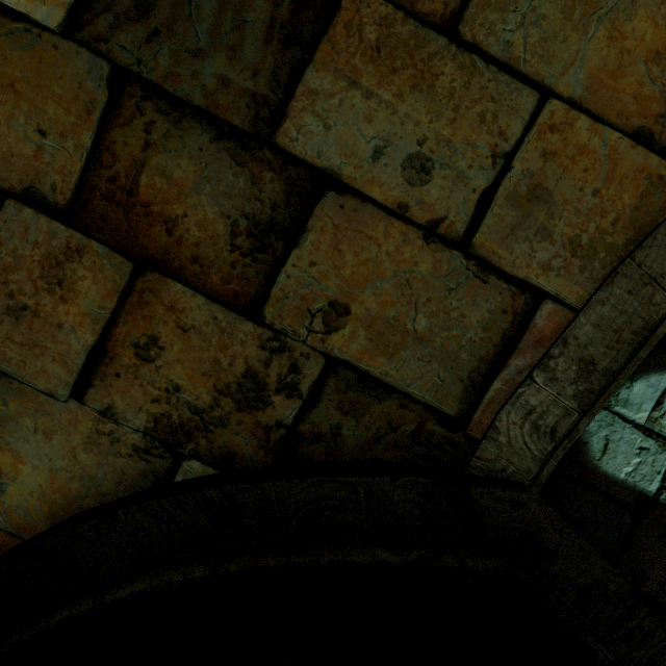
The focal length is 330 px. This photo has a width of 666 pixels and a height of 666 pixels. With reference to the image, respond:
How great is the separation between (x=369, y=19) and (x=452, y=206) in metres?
0.79

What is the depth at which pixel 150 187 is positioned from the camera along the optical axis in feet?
4.43

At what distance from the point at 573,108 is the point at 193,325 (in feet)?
5.88

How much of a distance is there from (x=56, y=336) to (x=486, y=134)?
1964 mm

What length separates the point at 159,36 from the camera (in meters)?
1.30

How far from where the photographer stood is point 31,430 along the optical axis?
144 centimetres

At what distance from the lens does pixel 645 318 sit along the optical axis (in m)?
1.41

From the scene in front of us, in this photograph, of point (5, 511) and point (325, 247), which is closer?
point (325, 247)

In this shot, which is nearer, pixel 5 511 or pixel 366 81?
pixel 366 81

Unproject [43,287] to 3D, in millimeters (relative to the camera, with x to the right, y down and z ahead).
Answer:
(-1203, -188, 1382)

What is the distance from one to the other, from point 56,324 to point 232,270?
0.78 metres

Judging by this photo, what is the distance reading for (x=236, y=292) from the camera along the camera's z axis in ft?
4.58

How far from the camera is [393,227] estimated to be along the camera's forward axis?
4.52ft

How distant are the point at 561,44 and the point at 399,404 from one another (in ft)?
5.21

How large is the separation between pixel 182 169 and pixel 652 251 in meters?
1.96

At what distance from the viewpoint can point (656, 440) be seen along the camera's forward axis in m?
1.57

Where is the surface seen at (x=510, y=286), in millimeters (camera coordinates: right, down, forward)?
(751, -196, 1410)

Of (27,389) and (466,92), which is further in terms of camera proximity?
(27,389)

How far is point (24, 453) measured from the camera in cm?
145

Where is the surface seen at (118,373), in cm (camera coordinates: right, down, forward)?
(-92, 17, 142)

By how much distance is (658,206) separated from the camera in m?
1.39
